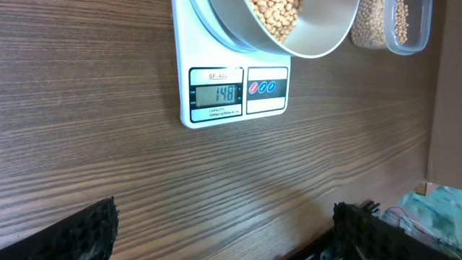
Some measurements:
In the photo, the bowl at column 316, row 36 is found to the right of the gripper.
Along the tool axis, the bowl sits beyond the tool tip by 18 cm.
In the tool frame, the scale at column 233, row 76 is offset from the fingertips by 0 cm to the right, 1 cm up and 18 cm forward.
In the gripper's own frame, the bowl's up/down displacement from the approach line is 5 cm up.
